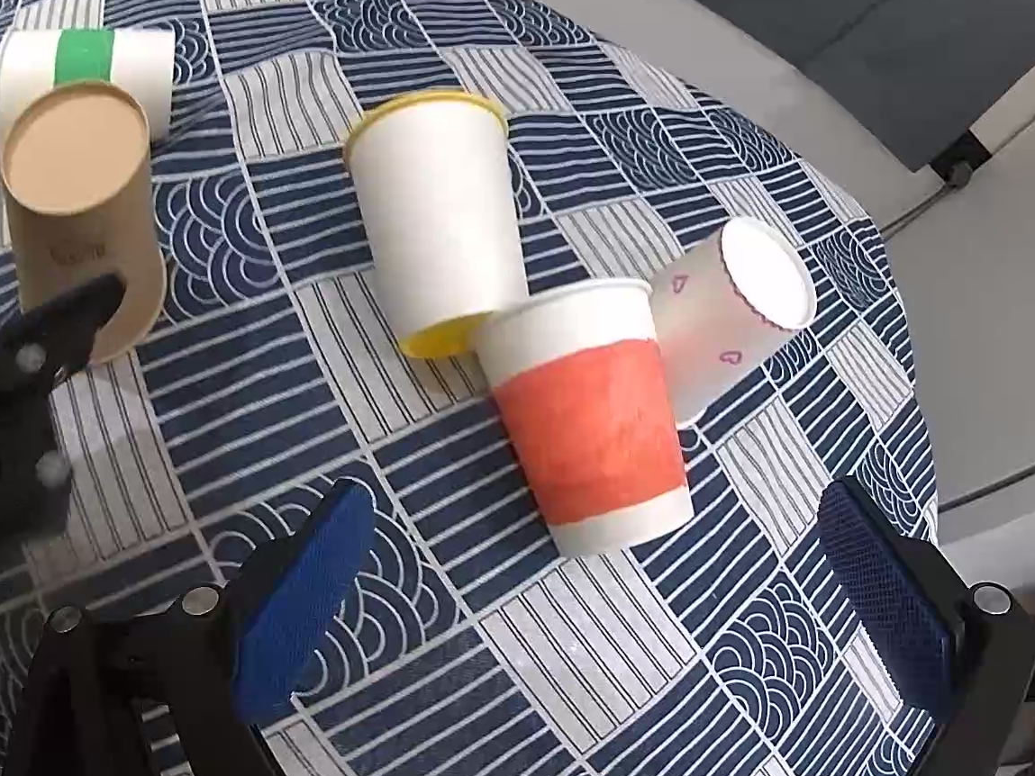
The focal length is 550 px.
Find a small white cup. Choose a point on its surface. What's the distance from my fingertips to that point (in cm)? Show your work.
Where the fingertips would meet: at (593, 476), depth: about 12.9 cm
Small white cup: at (737, 296), depth: about 19.9 cm
Ahead = object depth - fingertip depth = 19.9 - 12.9 = 7.0 cm
Right of the fingertips: about 5.4 cm
Down from the fingertips: about -4.7 cm
Distance = sqrt(ahead^2 + right^2 + down^2) = sqrt(7.0^2 + 5.4^2 + (-4.7)^2) = 10.0 cm
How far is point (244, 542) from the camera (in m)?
0.152
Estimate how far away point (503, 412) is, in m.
0.198
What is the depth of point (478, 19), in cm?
36.4
